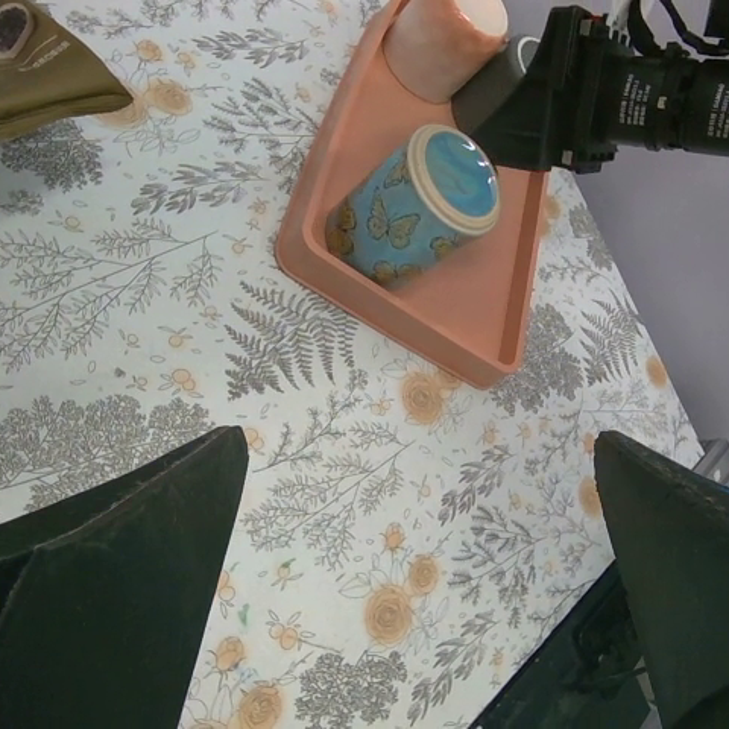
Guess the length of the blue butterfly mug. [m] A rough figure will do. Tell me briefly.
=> About 0.13 metres.
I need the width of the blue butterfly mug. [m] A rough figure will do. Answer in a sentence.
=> It measures about 0.07 metres.
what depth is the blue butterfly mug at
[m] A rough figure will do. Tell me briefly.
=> 0.39 metres or so.
